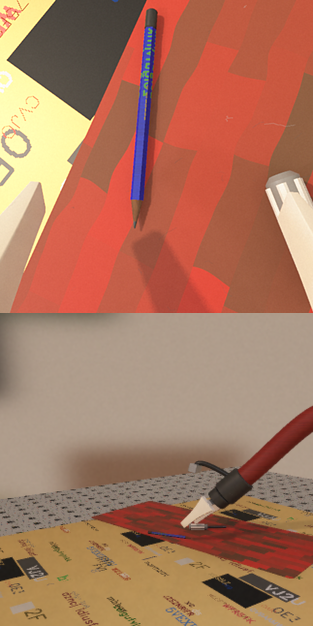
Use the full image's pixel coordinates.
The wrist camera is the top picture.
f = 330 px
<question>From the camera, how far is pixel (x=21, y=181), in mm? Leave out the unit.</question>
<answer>195</answer>
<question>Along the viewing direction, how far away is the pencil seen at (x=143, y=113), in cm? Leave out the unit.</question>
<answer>18.3</answer>
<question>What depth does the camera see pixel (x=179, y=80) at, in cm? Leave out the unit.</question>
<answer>19.1</answer>
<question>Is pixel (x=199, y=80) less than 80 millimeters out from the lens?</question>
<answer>no</answer>
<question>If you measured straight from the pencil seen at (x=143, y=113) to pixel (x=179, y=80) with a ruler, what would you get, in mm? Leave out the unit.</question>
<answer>31</answer>
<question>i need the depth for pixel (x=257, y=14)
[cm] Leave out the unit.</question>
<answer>19.2</answer>
